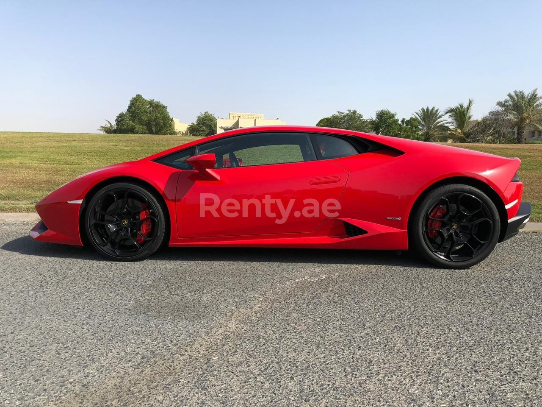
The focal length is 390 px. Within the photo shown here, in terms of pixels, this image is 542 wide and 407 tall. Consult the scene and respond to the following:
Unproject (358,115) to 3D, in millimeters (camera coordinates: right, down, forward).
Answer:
(12899, -12837, 57781)

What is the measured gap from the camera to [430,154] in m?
3.35

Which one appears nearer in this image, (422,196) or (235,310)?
(235,310)

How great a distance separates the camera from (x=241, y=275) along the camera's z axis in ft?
10.1

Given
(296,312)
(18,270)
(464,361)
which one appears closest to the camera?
(464,361)

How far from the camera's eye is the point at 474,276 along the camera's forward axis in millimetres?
3090

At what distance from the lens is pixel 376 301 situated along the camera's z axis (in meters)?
2.59

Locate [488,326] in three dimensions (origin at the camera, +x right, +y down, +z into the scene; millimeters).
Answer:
(1238, 702, 2246)

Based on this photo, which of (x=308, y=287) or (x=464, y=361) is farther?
(x=308, y=287)

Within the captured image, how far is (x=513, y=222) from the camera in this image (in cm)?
333

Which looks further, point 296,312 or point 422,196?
point 422,196

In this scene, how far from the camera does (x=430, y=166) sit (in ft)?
10.8

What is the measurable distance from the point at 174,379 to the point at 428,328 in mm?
1398

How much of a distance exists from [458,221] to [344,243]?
0.98 m

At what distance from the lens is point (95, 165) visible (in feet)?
41.9

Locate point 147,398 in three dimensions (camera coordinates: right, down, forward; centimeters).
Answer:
(-50, 79, 160)

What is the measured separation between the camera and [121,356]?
191cm

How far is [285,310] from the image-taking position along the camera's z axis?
8.01 feet

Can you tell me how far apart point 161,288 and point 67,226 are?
1.27 metres

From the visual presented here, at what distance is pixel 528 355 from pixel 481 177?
1.69m

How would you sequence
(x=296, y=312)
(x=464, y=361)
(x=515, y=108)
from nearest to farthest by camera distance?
(x=464, y=361) < (x=296, y=312) < (x=515, y=108)

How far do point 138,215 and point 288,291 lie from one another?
1.53 meters

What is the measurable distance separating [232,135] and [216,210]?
2.34 feet
